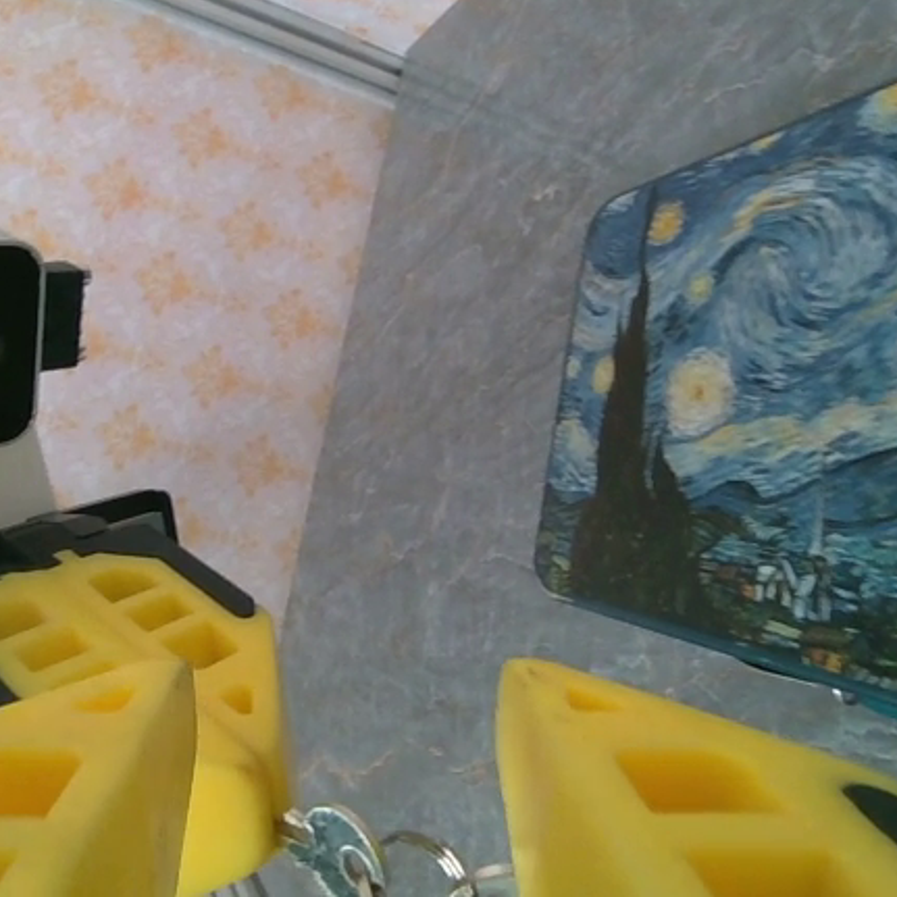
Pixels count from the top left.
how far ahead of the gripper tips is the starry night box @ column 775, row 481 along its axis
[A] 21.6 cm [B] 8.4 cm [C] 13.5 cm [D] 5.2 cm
[B] 8.4 cm
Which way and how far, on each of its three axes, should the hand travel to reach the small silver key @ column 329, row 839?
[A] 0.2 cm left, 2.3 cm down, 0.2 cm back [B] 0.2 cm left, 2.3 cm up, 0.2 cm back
[A] 0.2 cm left, 2.3 cm down, 0.2 cm back
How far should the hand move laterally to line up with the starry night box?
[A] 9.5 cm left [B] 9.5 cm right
[B] 9.5 cm right
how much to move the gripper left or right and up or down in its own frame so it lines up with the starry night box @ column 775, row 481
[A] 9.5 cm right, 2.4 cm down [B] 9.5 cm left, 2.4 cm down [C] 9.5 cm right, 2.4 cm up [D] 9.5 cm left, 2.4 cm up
[A] 9.5 cm right, 2.4 cm down
